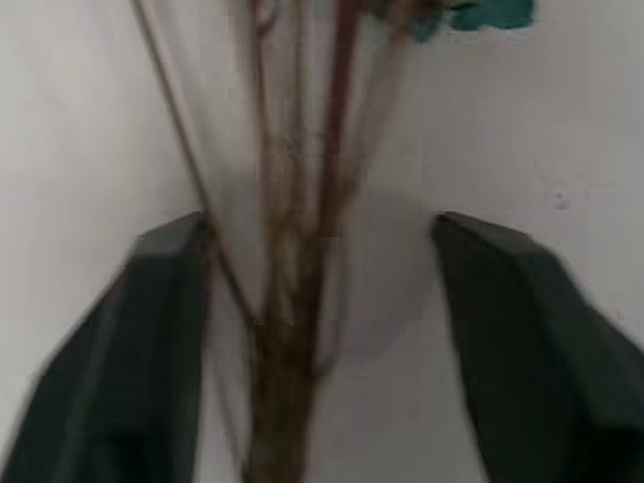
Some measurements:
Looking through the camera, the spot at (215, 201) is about 107 millimetres away.
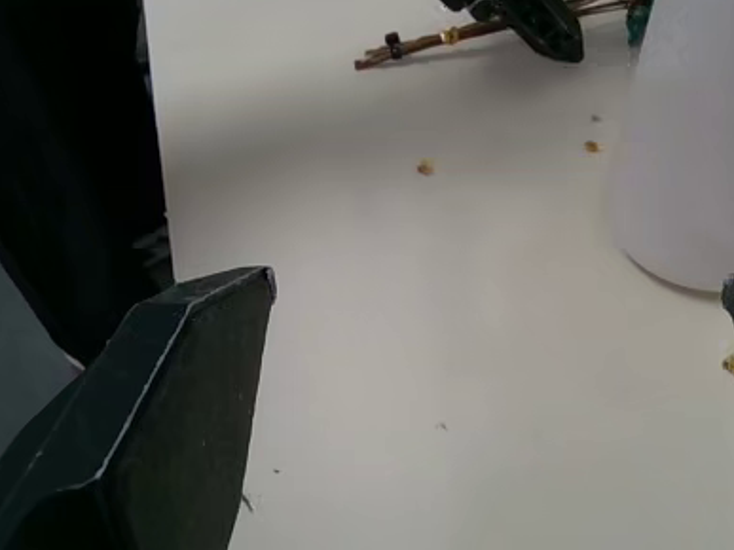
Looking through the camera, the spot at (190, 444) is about 75 millimetres away.
